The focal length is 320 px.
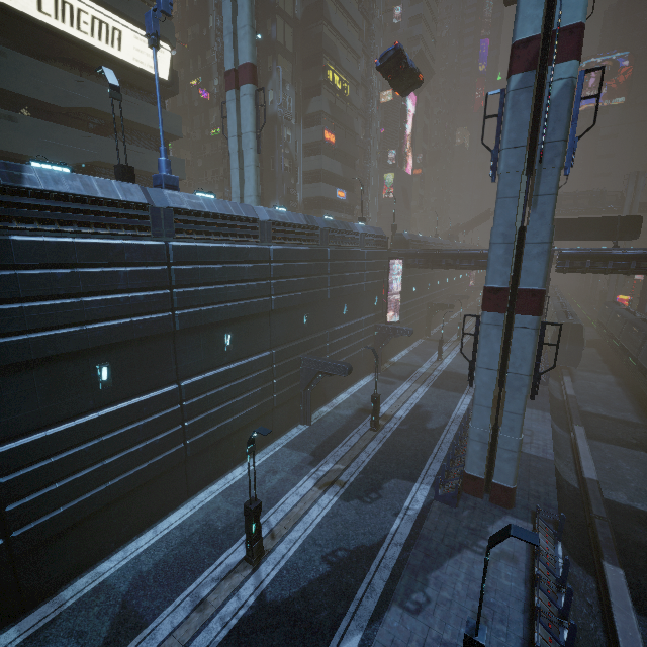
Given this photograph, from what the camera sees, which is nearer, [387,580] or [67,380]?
[67,380]

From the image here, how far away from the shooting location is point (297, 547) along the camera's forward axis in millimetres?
12977

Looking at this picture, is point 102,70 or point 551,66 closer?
point 551,66

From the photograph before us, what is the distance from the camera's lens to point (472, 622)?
812cm

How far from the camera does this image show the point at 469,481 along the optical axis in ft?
51.4

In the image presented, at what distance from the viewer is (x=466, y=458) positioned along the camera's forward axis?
15.7 metres

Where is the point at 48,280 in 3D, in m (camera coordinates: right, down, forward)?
(-8.35, -1.30, 9.80)

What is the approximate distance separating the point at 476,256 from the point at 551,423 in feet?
49.7

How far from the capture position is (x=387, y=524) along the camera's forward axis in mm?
14133

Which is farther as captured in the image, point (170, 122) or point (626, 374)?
point (626, 374)

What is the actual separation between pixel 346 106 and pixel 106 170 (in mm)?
30400

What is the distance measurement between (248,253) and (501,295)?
39.1ft

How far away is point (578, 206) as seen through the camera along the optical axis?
220 ft

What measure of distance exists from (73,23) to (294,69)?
21.2m

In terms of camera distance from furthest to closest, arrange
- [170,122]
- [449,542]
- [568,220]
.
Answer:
[568,220] > [170,122] > [449,542]

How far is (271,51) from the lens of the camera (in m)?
31.4

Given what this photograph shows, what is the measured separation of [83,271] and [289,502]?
12.8 m

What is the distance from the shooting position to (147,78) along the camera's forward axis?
22.2 metres

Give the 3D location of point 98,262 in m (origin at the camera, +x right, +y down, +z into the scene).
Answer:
(-7.56, -2.06, 10.88)

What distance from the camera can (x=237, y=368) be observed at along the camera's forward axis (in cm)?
1675

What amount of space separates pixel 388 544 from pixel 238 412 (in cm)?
938

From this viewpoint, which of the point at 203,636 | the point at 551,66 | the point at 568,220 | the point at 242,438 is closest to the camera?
the point at 203,636

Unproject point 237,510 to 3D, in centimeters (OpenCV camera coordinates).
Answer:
(-397, 856, 1484)
